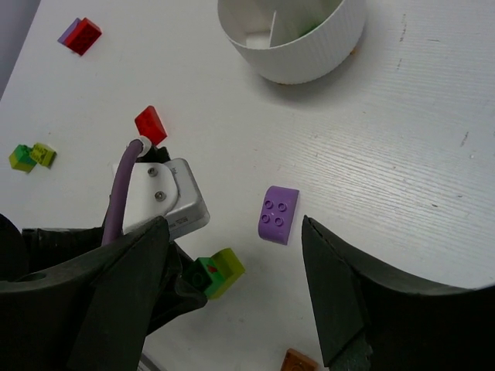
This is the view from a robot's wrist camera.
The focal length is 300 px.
Suppose someone rolled the green brick at (203, 274) directly at the purple lego at (281, 200). Would it head toward the right or left of the photo?
=> right
Which way should the gripper drift, left or right, to bump into the red lego at (148, 124)?
=> left
If x runs from the photo's left edge rightward, is the yellow-green brick at (226, 260)'s x minus the red lego at (148, 124)'s x negative?
=> no
